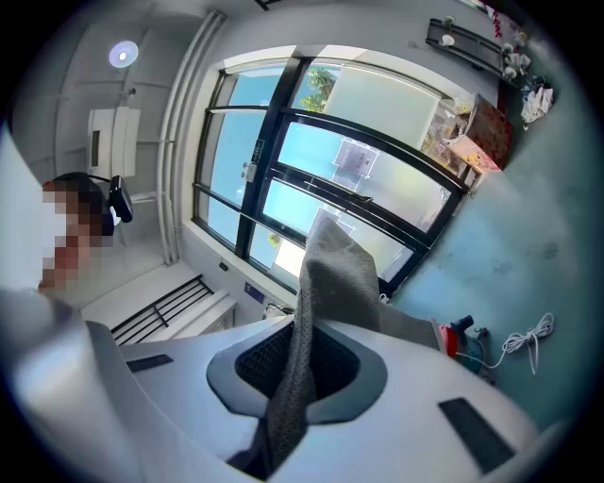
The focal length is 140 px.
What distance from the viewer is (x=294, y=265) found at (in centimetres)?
230.2

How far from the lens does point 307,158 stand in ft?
5.472

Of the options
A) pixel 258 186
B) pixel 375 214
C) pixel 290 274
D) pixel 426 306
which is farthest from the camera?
pixel 290 274

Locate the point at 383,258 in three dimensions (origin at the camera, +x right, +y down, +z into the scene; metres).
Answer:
(1.064, 0.154, 1.684)

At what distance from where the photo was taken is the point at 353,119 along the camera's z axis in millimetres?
1306

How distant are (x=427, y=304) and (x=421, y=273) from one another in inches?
17.50

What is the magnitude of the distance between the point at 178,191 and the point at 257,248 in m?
2.254

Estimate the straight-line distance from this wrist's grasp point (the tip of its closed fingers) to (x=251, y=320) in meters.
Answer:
3.307

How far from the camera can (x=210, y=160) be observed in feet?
7.724

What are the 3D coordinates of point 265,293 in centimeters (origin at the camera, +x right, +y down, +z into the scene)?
(-60.2, 81.1, 230.4)

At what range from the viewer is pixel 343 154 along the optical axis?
148.8 cm

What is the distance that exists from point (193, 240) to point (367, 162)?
3516 mm

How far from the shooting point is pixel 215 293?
2708 mm

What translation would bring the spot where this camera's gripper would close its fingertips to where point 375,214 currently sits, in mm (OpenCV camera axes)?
(875, -423, 1434)

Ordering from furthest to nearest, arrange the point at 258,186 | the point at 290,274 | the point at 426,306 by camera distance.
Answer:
the point at 290,274 → the point at 258,186 → the point at 426,306

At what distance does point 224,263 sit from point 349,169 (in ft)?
8.490

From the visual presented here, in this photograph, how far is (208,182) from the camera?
255.6cm

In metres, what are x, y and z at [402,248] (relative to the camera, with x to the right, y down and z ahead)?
(1.253, 0.031, 1.545)

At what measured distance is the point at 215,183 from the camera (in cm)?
247.7

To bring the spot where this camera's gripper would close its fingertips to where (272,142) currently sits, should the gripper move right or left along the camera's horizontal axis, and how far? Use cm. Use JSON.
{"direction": "left", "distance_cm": 39.3}

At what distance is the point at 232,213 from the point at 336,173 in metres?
1.979

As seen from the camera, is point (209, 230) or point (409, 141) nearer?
point (409, 141)

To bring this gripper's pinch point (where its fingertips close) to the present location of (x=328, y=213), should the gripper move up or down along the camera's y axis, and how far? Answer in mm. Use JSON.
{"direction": "up", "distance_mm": 472}

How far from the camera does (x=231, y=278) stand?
256.6cm

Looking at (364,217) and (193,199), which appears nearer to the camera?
(364,217)

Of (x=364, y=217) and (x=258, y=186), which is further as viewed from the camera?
(x=258, y=186)

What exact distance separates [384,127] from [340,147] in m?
0.583
